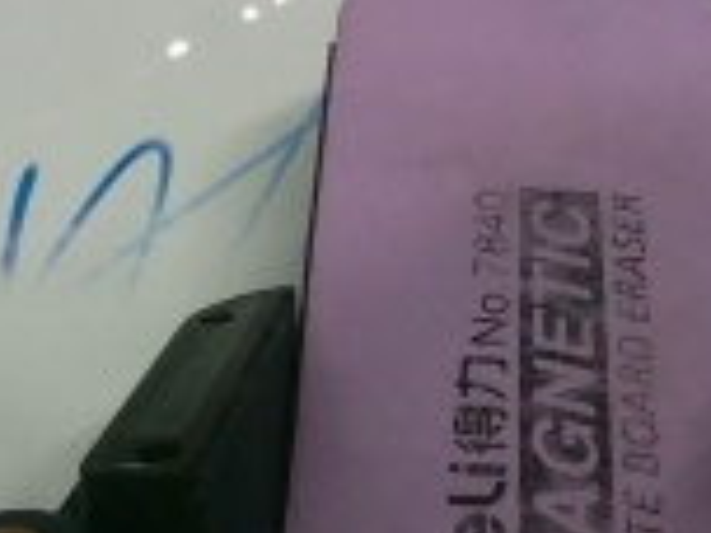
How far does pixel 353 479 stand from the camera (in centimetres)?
8.3

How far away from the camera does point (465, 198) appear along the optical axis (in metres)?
0.097

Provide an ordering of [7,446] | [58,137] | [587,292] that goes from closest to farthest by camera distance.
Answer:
1. [587,292]
2. [7,446]
3. [58,137]

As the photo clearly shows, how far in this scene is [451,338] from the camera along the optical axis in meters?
0.089

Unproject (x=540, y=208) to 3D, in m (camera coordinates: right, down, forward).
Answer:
(0.018, -0.006, 0.096)

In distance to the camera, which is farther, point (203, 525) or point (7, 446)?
point (7, 446)

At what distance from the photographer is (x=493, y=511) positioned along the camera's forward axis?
3.21 inches

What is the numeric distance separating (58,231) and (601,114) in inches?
3.09

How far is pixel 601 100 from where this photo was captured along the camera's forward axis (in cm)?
10.2

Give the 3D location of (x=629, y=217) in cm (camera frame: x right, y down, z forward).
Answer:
(2.6, -0.5, 9.5)

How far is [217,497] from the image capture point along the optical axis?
0.071 meters

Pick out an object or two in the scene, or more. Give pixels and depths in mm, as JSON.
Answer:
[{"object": "purple magnetic whiteboard eraser", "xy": [549, 423], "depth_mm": 85}]

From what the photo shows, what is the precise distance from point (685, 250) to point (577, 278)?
0.036ft

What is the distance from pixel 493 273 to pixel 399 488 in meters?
0.022

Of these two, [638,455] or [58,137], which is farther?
[58,137]

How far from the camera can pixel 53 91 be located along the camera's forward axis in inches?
6.17

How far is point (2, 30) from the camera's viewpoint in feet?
0.535

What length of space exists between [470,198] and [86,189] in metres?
0.070
